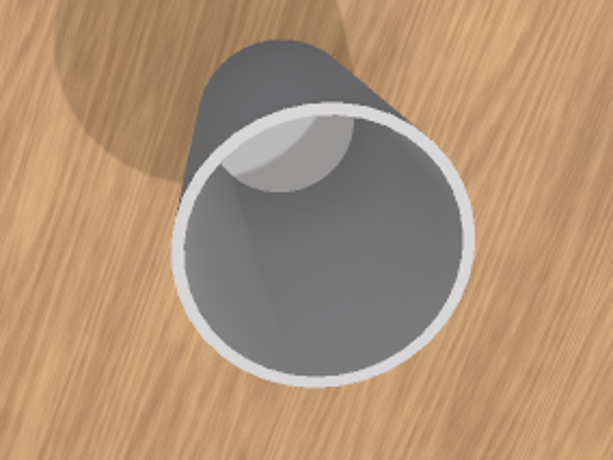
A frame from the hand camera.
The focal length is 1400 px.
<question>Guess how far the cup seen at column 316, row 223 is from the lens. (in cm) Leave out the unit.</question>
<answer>42.5</answer>
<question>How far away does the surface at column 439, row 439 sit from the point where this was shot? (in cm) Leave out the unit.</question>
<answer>49.1</answer>
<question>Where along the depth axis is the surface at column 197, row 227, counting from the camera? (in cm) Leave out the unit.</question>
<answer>37.3</answer>
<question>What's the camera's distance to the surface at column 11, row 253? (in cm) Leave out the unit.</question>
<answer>44.9</answer>
